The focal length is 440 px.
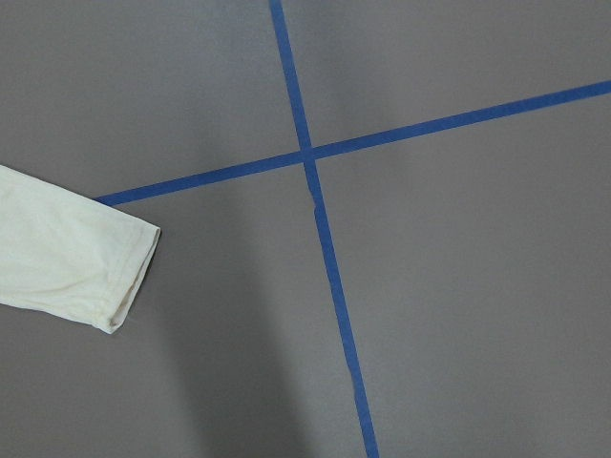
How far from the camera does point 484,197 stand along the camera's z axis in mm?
365

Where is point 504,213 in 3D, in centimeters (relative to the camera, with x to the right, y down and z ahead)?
(16.3, -1.2, 36.4)

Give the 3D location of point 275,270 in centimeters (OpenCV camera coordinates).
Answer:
(-2.6, 3.6, 37.2)

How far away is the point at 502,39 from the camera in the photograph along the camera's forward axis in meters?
0.362

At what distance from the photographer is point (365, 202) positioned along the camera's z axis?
1.208 ft

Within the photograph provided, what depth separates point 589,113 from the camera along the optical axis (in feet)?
1.185

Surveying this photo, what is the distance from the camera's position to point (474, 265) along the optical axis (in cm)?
36.6

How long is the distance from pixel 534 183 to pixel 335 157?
165 mm

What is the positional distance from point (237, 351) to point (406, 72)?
10.72 inches

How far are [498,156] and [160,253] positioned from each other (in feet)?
0.965

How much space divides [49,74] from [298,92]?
21.5 centimetres

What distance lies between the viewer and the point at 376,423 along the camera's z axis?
1.212 feet

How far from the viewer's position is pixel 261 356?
0.373 m

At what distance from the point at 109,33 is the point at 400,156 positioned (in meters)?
0.268

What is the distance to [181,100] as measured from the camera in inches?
14.67

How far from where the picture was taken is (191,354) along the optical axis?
375 millimetres

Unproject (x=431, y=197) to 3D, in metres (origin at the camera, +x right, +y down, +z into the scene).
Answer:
(0.104, -0.025, 0.366)

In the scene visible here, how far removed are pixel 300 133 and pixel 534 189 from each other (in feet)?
0.651
